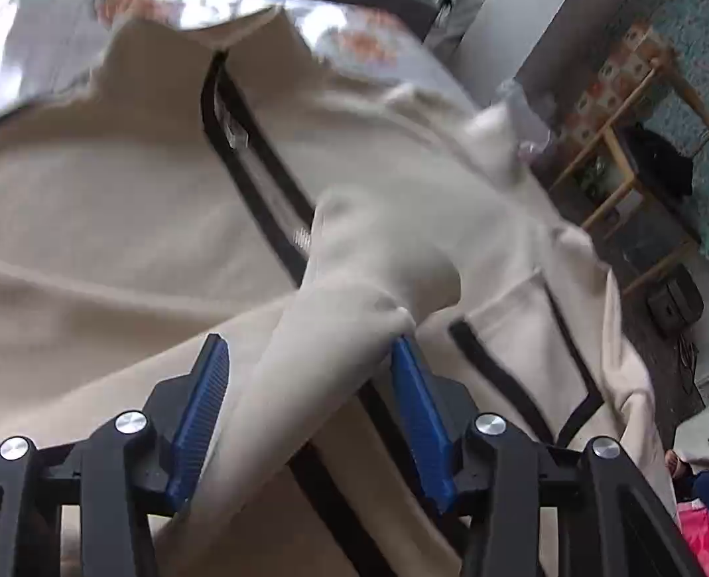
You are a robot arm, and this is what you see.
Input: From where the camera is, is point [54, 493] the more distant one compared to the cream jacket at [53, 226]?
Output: No.
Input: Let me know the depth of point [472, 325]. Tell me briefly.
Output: Depth: 23.9cm.
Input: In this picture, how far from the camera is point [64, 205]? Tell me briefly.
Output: Estimated at 17.0cm.
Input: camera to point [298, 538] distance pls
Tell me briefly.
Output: Estimated at 14.9cm.
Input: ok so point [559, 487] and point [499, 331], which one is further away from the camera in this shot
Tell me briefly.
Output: Point [499, 331], I'd say.
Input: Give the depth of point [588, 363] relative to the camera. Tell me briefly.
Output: I'd say 26.8cm.
